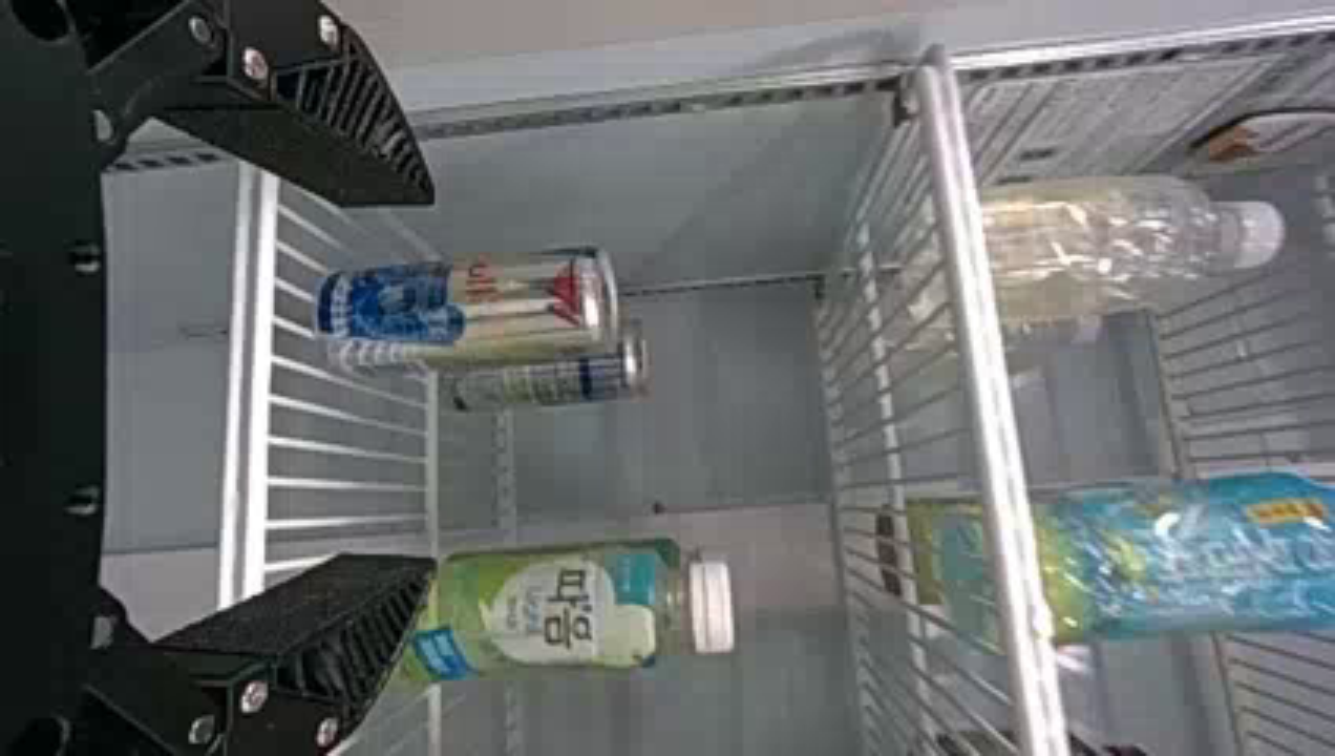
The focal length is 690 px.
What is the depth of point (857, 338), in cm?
45.7
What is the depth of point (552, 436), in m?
0.602
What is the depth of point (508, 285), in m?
0.306
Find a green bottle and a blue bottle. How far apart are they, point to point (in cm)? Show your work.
Green bottle: pixel (473, 578), depth ~ 30.9 cm
Blue bottle: pixel (1157, 552), depth ~ 27.6 cm
Difference across the image ~ 28.8 cm
Depth difference = 30.9 - 27.6 = 3.3 cm
Distance = sqrt(difference across the image**2 + depth difference**2) = sqrt(28.8**2 + 3.3**2) = 29.0 cm
